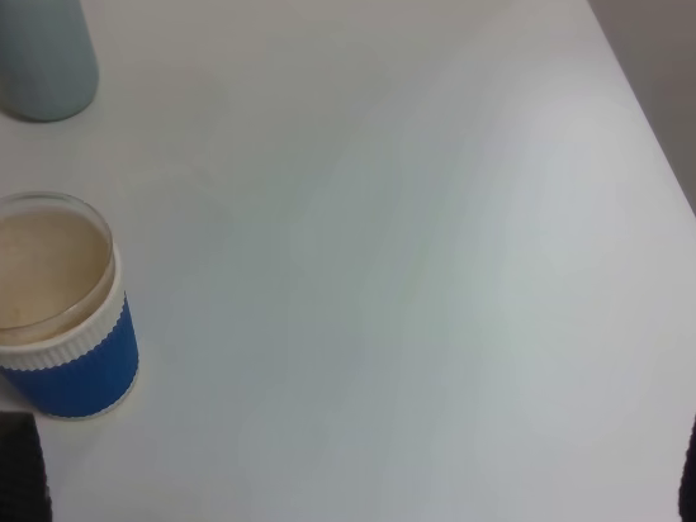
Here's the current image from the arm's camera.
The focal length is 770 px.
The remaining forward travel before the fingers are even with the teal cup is 37.3 cm.
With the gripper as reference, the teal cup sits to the left.
